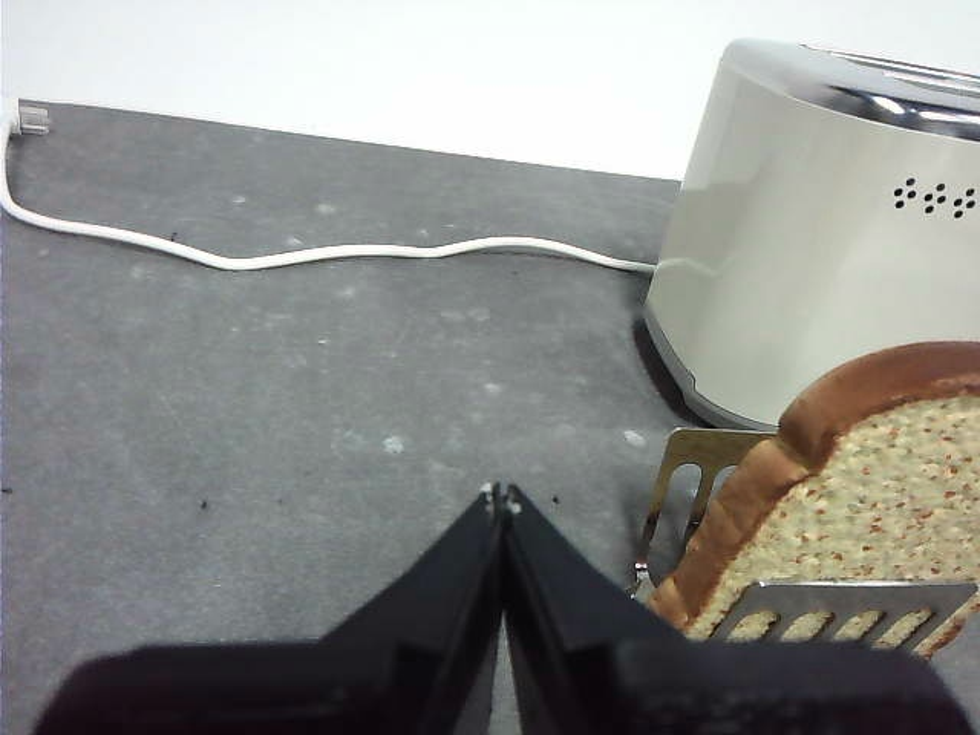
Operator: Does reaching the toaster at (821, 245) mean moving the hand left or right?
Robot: right
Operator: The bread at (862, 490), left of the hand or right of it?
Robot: right
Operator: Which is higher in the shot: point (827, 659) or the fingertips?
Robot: the fingertips
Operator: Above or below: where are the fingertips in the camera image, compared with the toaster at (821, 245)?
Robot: below
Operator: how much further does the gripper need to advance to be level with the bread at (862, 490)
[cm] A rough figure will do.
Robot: about 4 cm
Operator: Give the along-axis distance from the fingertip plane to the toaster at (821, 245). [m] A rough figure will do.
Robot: about 0.18 m
